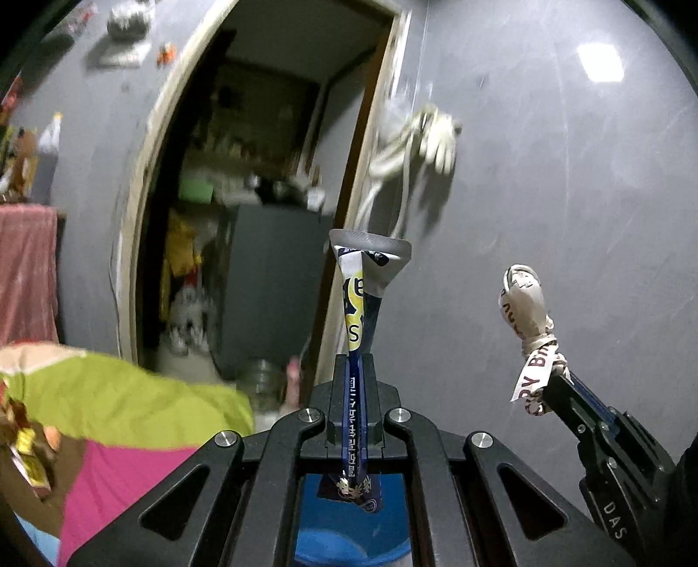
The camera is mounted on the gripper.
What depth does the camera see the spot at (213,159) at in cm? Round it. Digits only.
157

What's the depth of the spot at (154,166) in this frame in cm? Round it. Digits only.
55

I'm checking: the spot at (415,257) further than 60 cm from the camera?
Yes.

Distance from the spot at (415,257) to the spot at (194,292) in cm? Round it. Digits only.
131

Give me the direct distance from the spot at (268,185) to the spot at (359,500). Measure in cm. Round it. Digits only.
138

